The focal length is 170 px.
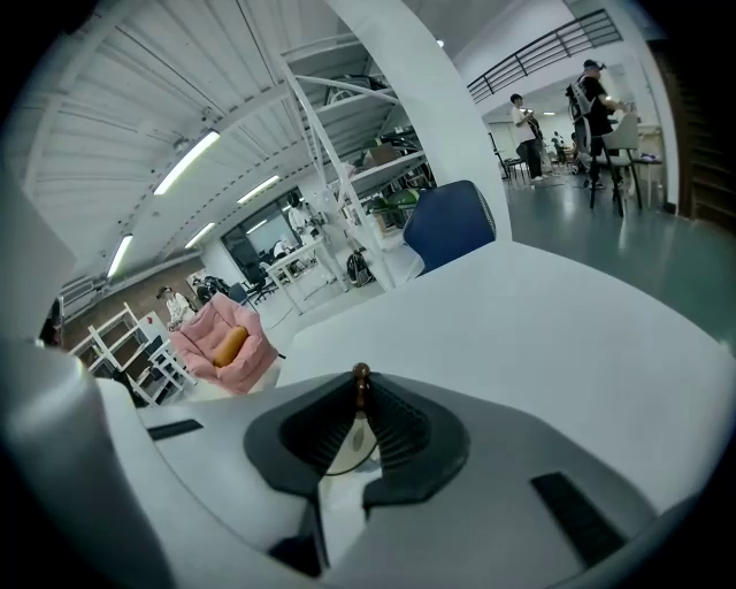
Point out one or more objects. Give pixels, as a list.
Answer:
- thin spoon (362,381)

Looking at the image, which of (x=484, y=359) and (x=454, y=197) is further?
(x=454, y=197)

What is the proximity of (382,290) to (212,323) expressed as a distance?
1747mm

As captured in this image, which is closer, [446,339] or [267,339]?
[446,339]

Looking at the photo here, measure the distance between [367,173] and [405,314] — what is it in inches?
31.45

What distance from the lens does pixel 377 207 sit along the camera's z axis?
1393mm

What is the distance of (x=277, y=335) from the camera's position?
7.281 feet

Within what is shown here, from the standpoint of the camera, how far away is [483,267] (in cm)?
34.0

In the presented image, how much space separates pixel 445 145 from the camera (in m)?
0.627

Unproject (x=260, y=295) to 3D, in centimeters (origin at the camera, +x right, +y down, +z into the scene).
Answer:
(-304.6, 11.2, 466.2)

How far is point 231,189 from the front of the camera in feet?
11.066

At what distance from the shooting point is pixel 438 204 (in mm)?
702

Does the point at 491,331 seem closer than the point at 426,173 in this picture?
Yes

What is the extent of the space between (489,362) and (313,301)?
8.690 feet

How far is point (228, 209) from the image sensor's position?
3.908m

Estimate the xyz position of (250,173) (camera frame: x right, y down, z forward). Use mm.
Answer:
(-2725, -2812, 3239)

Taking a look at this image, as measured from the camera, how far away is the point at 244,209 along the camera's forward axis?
4.097 metres

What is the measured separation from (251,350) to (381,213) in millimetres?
1393
